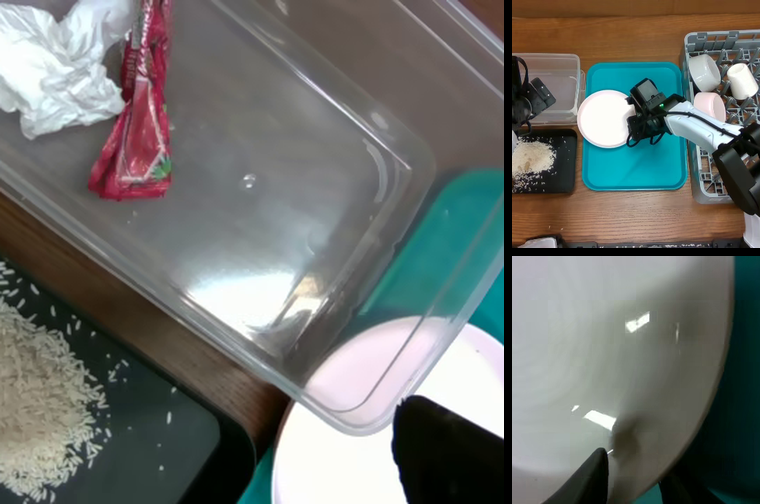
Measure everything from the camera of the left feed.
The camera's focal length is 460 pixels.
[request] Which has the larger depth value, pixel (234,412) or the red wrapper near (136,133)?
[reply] I'd go with pixel (234,412).
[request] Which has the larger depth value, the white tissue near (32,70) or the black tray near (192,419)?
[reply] I'd go with the black tray.
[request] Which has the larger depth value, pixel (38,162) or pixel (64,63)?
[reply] I'd go with pixel (38,162).
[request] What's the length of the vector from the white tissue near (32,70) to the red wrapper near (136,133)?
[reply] About 61 mm apart.
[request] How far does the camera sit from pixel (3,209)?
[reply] That's 253 mm.
